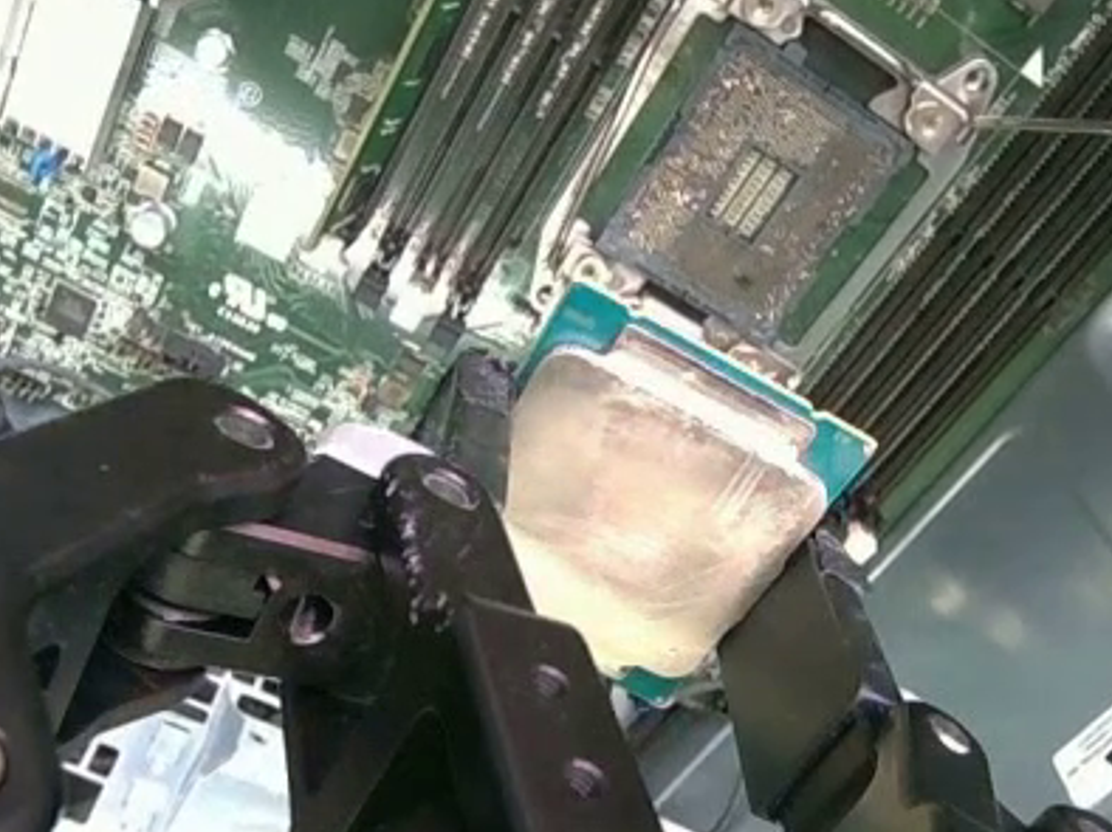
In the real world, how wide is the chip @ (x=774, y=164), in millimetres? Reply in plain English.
Edge to edge, the chip @ (x=774, y=164) spans 46 mm.
